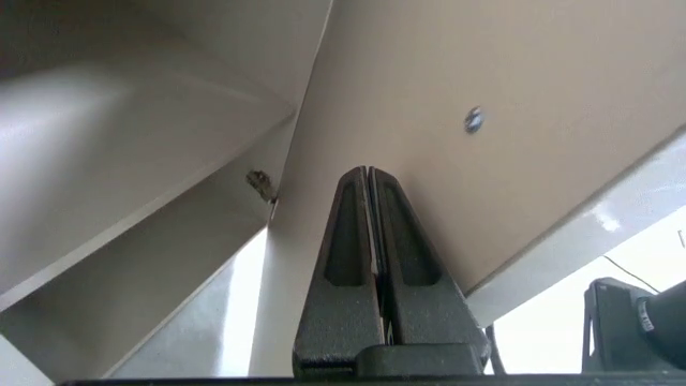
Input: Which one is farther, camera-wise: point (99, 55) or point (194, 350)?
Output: point (194, 350)
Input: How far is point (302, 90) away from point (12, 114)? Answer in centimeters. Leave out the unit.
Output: 30.5
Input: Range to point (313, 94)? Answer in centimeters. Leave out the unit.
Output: 43.2
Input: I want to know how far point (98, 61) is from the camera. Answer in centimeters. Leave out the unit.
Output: 42.1
